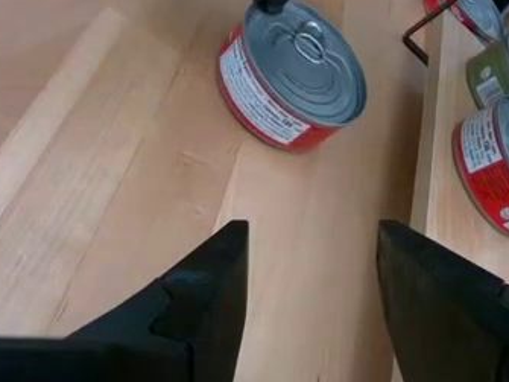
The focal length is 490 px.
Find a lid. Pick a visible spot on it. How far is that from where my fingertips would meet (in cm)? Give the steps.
Where the fingertips would meet: at (318, 239), depth: about 11.0 cm
Lid: at (307, 66), depth: about 27.3 cm
Ahead = object depth - fingertip depth = 27.3 - 11.0 = 16.3 cm
Right of the fingertips: about 0.9 cm
Down from the fingertips: about -6.7 cm
Total distance = sqrt(ahead^2 + right^2 + down^2) = sqrt(16.3^2 + 0.9^2 + (-6.7)^2) = 17.6 cm
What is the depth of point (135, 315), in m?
0.061
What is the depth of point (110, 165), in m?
0.213
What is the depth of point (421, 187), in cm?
27.5
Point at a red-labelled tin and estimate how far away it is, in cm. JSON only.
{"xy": [473, 9], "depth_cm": 44.4}
